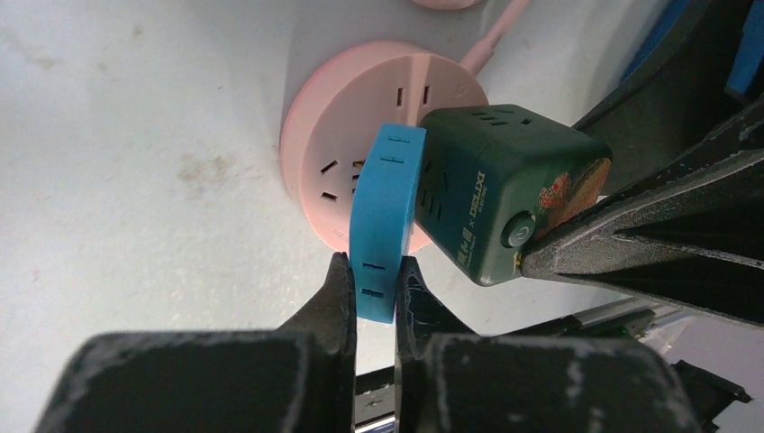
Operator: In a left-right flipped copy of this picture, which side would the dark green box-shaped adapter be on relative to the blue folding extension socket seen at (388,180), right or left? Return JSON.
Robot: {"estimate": "left"}
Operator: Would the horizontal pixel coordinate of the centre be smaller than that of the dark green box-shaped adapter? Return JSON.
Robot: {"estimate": "yes"}
